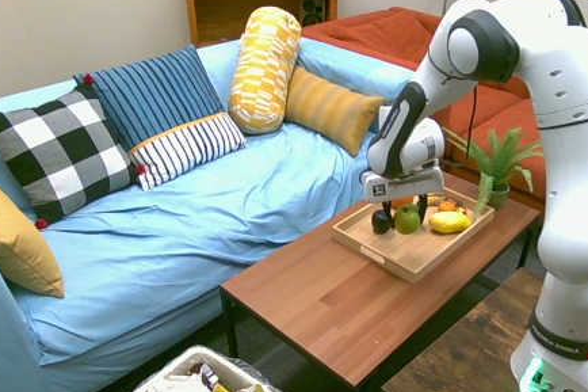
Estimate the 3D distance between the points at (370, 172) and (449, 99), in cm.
35.8
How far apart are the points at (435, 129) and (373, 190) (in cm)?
23.8
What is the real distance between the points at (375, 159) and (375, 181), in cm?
16.9
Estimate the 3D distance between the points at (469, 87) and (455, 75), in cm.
4.4
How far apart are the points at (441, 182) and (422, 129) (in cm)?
21.1
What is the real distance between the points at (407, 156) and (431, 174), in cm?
21.5
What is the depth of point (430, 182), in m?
1.332
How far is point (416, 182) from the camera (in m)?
1.330
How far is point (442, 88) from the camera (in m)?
0.987
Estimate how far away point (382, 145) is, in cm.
113.0
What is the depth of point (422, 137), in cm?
115.3
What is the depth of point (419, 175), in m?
1.320
